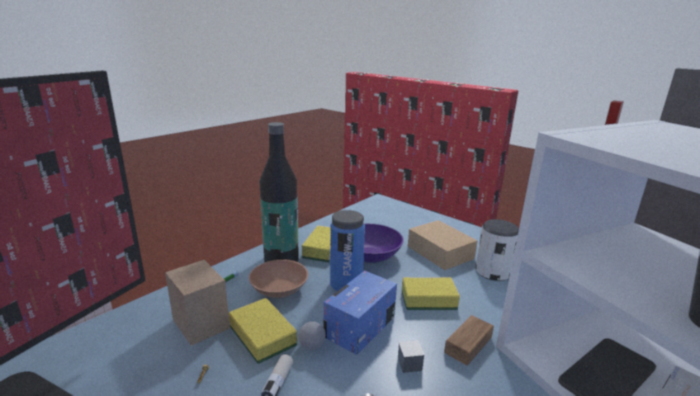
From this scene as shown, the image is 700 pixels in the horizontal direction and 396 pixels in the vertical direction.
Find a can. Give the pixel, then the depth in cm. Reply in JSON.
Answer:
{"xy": [496, 249], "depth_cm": 83.6}

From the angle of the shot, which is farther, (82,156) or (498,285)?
(498,285)

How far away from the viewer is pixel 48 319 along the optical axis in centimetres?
53.8

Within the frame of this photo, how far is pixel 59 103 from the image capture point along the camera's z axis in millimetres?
501

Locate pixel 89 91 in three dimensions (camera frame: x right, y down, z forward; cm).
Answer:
(-33.0, -13.5, 53.0)

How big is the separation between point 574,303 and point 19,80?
84.7 cm

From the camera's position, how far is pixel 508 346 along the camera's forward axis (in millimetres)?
664

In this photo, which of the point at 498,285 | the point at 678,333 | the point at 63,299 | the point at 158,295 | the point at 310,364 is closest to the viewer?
the point at 678,333

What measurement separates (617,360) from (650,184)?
2.259m

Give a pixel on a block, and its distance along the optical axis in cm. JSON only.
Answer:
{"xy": [410, 356], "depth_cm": 61.8}

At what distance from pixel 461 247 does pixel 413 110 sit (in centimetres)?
107.6

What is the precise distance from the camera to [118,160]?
58.5 cm

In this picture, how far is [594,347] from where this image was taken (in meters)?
0.656

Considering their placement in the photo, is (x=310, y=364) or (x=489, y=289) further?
(x=489, y=289)

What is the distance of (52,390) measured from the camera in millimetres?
569

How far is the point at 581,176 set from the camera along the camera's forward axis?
1.969ft

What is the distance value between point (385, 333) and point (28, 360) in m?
0.549

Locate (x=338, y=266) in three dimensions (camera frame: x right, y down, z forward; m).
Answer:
(-0.023, 0.130, 0.788)

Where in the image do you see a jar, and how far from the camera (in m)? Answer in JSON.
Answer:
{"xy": [346, 247], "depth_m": 0.768}

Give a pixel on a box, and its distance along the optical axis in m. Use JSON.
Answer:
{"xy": [198, 301], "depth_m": 0.652}

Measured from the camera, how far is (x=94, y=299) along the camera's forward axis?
591 mm
